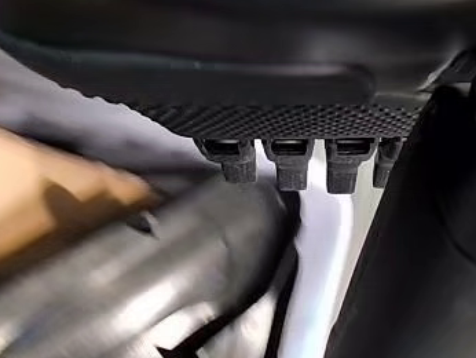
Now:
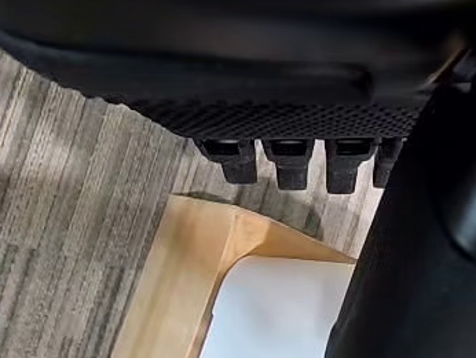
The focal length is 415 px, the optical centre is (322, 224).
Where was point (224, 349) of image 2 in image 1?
out of view
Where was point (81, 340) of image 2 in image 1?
out of view
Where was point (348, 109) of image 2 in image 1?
on the gripper
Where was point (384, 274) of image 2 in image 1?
on the gripper
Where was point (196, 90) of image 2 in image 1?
on the gripper
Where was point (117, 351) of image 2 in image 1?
out of view
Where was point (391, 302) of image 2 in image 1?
on the gripper
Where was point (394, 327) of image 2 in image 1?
on the gripper
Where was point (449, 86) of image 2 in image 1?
on the gripper
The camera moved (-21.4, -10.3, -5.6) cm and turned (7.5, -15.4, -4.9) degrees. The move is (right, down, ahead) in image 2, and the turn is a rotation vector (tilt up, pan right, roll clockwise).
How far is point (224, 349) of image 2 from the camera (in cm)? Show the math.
Same point in image 1: out of view, so can't triangulate
Depth ≈ 44.8 cm
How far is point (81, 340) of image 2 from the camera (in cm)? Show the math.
Same point in image 1: out of view, so can't triangulate
Depth ≈ 51.3 cm
